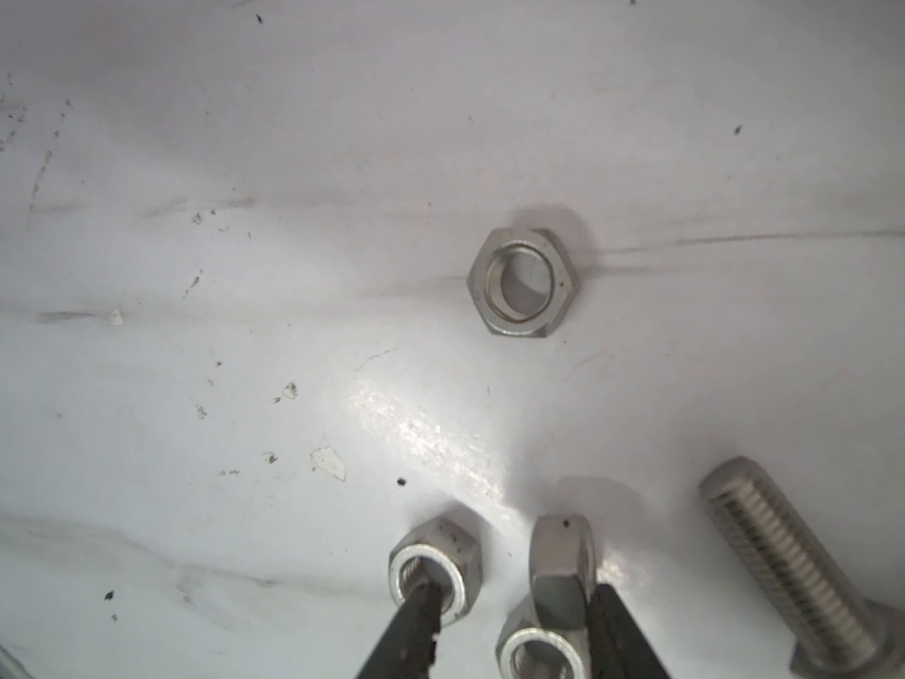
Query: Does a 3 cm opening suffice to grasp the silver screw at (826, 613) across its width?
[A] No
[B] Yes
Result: B
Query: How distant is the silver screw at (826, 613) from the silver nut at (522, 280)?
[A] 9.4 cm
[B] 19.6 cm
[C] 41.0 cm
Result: A
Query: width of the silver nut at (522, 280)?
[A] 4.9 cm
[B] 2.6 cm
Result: B
